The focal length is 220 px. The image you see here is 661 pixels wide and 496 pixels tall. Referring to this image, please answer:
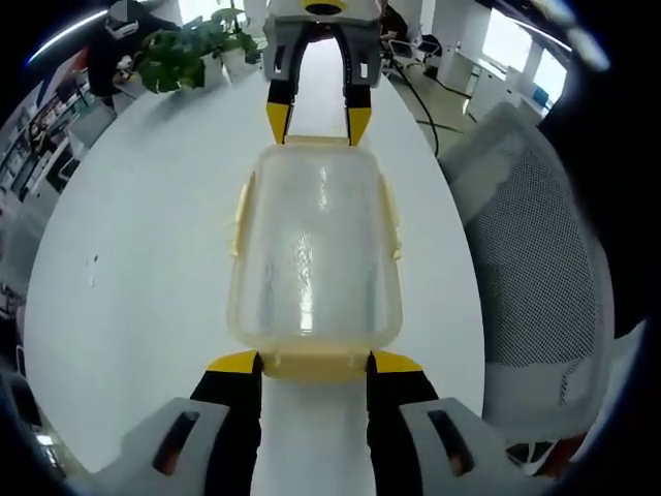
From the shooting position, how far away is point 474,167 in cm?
27.4

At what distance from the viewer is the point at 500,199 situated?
0.236m

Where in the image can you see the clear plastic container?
(314, 248)

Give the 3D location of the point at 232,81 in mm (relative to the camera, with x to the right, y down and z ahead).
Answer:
(-289, -537, 495)

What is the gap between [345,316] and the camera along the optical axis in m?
0.180

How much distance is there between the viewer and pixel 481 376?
0.171m

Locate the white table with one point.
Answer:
(134, 258)

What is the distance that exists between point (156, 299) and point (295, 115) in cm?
39.8

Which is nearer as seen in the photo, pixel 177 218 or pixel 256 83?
pixel 177 218

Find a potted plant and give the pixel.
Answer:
[186,52]

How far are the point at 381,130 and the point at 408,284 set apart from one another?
0.289 metres

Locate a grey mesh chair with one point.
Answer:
[537, 258]

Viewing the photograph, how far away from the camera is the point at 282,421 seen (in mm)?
160

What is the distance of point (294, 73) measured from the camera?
0.463ft

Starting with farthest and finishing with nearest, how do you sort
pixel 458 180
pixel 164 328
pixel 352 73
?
pixel 458 180 > pixel 164 328 > pixel 352 73

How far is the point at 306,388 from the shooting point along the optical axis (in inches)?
6.96

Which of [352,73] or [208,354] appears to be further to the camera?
[208,354]

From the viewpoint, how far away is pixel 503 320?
0.660ft

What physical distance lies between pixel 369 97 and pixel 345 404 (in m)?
0.281

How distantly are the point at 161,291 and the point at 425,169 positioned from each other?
418 mm

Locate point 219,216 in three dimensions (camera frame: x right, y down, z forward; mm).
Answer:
(-137, -44, 262)
